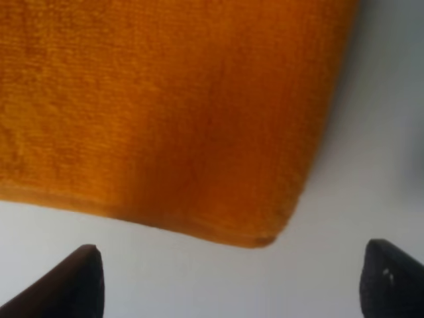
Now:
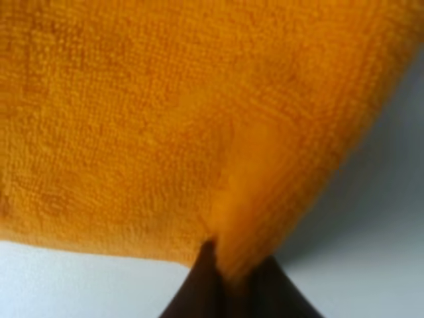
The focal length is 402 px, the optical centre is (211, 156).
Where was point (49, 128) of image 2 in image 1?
[52, 88]
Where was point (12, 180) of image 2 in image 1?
[23, 140]
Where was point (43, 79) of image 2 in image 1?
[43, 43]
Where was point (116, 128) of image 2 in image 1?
[112, 82]
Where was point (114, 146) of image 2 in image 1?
[112, 99]
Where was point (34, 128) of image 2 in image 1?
[38, 89]
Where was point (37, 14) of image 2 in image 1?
out of view
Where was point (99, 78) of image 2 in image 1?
[93, 38]
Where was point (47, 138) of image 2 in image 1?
[51, 97]
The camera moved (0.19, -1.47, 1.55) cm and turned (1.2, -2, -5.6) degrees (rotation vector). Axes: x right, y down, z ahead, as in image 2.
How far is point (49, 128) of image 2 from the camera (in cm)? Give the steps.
Match in image 1: (52, 88)
Lens distortion: small
Corrected for the turn = (52, 88) rotated by (-1.2, 2, 5.6) degrees = (75, 83)
Disparity in y = 83 - 128 = -45 px
Pixels from centre = 83 - 156 = -73 px
Depth = (focal length × move down - pixels from centre × move ahead) / disparity = (402 × (-1.47) - (-73) × 1.55) / (-45) = (-590.94 - (-113.15)) / (-45) = -477.79 / (-45) = 10.6 cm
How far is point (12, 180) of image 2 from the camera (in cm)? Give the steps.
Match in image 1: (23, 140)
Lens distortion: small
Corrected for the turn = (23, 140) rotated by (-1.2, 2, 5.6) degrees = (42, 131)
Disparity in y = 131 - 180 = -49 px
Pixels from centre = 131 - 156 = -25 px
Depth = (focal length × move down - pixels from centre × move ahead) / disparity = (402 × (-1.47) - (-25) × 1.55) / (-49) = (-590.94 - (-38.75)) / (-49) = -552.19 / (-49) = 11.3 cm
